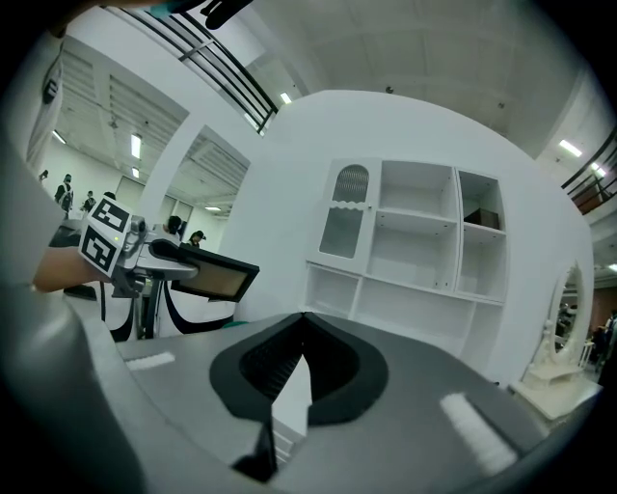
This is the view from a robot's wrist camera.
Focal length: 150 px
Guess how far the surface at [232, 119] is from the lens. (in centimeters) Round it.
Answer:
Depth: 136 centimeters.
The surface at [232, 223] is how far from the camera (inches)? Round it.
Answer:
The depth is 63 inches.
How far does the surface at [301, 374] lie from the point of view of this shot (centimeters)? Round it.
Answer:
Estimated at 71 centimeters.
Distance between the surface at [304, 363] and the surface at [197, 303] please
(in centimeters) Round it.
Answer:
Roughly 76 centimeters in a straight line.
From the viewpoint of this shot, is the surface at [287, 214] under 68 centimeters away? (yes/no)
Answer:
no
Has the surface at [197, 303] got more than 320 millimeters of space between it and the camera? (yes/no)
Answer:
yes
